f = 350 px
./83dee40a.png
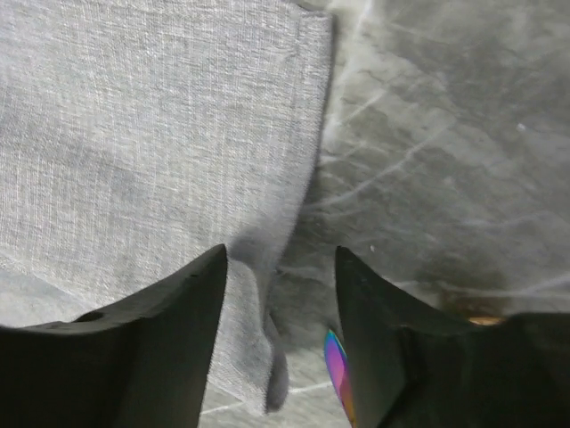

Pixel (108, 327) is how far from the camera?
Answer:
Close to 6.3 cm.
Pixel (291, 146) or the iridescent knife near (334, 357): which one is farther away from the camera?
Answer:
The iridescent knife near (334, 357) sits farther back.
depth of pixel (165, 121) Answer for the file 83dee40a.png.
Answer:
14.5 cm, roughly.
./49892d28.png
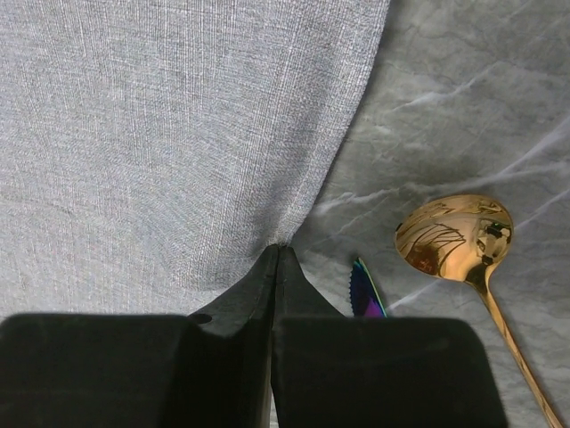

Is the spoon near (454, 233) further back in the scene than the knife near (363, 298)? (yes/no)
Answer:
no
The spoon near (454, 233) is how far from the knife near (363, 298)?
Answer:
Estimated: 6.2 cm.
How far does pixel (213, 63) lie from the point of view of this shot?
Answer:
I'd say 12.9 cm.
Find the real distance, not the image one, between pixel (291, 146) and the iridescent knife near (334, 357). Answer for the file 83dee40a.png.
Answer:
Somewhere around 11.8 cm.
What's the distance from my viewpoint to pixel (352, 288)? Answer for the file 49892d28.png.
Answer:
The depth is 16.2 cm.
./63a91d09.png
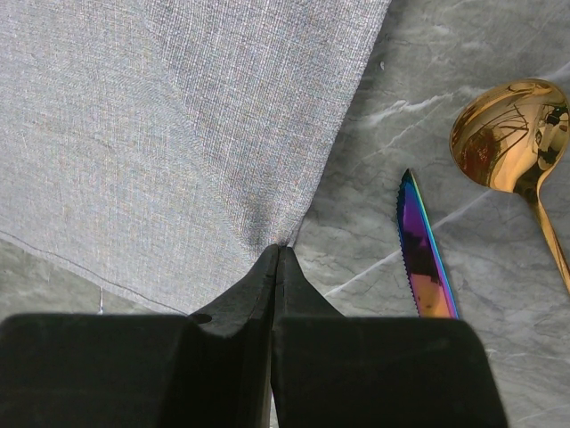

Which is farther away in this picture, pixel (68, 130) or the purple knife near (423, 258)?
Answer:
Pixel (68, 130), it's more distant.
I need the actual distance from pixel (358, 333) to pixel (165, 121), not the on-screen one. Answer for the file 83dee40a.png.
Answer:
11.1 cm or so.
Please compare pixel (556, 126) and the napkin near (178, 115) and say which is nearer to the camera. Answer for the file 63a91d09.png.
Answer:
Pixel (556, 126) sits closer.
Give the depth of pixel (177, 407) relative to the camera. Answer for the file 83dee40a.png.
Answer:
Maybe 8.9 cm.
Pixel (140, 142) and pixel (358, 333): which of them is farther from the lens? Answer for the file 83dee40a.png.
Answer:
Pixel (140, 142), it's more distant.
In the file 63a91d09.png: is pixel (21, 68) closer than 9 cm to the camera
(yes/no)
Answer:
no
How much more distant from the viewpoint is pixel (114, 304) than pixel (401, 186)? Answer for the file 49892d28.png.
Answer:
The gap is 7.8 cm.
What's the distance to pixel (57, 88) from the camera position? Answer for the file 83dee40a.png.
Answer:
Approximately 15.0 cm.
